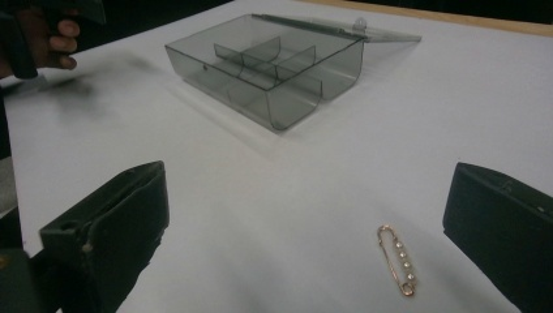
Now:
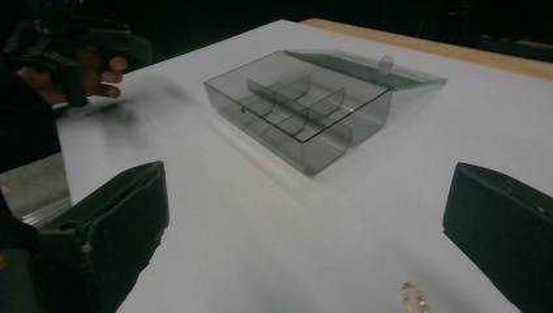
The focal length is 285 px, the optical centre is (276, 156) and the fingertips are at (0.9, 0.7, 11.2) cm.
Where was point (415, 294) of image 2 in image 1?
[391, 236]
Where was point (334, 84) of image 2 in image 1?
[305, 45]
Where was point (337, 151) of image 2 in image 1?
[307, 107]
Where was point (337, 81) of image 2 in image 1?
[307, 40]
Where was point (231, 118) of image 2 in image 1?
[196, 83]
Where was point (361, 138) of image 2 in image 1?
[334, 94]
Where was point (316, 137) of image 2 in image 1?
[282, 87]
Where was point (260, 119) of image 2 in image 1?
[224, 75]
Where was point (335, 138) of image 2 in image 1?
[306, 94]
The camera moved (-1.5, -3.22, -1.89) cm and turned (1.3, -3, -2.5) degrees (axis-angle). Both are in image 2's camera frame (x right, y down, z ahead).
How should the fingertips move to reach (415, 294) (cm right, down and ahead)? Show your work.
Same point in image 1: (391, 236)
Lens distortion: small
With the camera's turn undone = (391, 236) rotated by (-1.3, 3, 2.5) degrees = (406, 250)
Disparity in y = 250 - 294 = -44 px
Pixels from centre = 250 - 156 = 94 px
Depth = (focal length × move down - pixels from centre × move ahead) / disparity = (285 × (-3.22) - 94 × (-1.89)) / (-44) = (-917.7 - (-177.66)) / (-44) = -740.04 / (-44) = 16.8 cm
Right of the camera = (x - centre x) × depth / focal length = (415 - 276) × 16.8 / 285 = 8.2 cm
Down from the camera = (y - centre y) × depth / focal length = (294 - 156) × 16.8 / 285 = 8.1 cm
From the fingertips = (right, down, depth) - fingertips = (8.2, 8.1, 16.8) - (0.9, 0.7, 11.2) = (7.3, 7.4, 5.6) cm
Would the fingertips close on that exact spot? no
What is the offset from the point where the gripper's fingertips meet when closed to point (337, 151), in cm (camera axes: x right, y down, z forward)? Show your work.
Same point in image 1: (307, 107)
Lens distortion: small
With the camera's turn undone = (307, 107) rotated by (-1.3, 3, 2.5) degrees = (324, 115)
Disparity in y = 115 - 151 = -36 px
Pixels from centre = 115 - 156 = -41 px
Depth = (focal length × move down - pixels from centre × move ahead) / disparity = (285 × (-3.22) - (-41) × (-1.89)) / (-36) = (-917.7 - 77.49) / (-36) = -995.19 / (-36) = 27.6 cm
Right of the camera = (x - centre x) × depth / focal length = (337 - 276) × 27.6 / 285 = 5.9 cm
Down from the camera = (y - centre y) × depth / focal length = (151 - 156) × 27.6 / 285 = -0.5 cm
From the fingertips = (right, down, depth) - fingertips = (5.9, -0.5, 27.6) - (0.9, 0.7, 11.2) = (5.0, -1.2, 16.4) cm
Would the fingertips close on that exact spot? no
